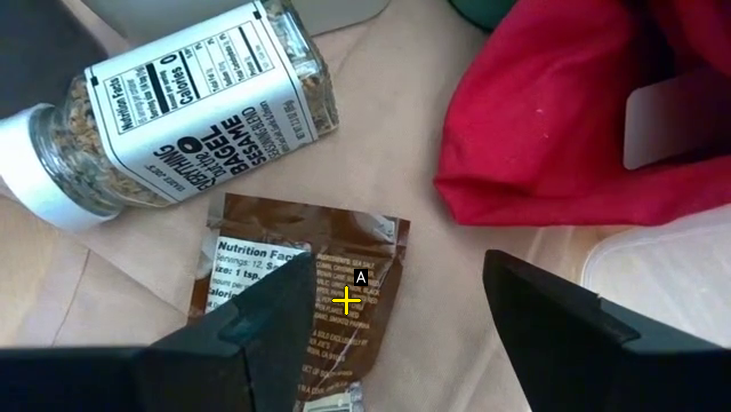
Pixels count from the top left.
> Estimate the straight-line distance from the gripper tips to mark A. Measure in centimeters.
3.5
